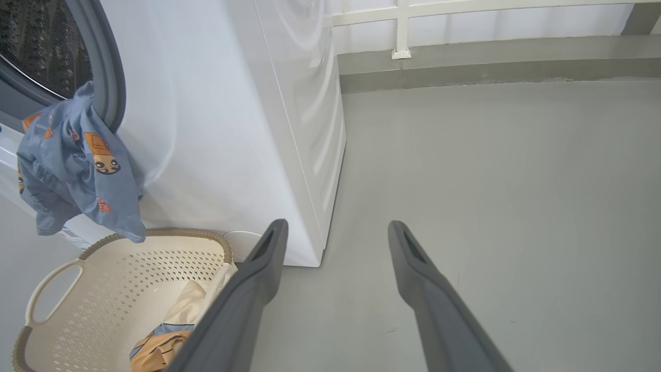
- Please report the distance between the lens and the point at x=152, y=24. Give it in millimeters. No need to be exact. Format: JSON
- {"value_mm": 189}
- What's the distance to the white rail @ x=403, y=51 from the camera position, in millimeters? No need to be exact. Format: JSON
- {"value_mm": 841}
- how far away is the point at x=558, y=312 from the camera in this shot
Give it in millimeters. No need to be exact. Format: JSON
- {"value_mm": 328}
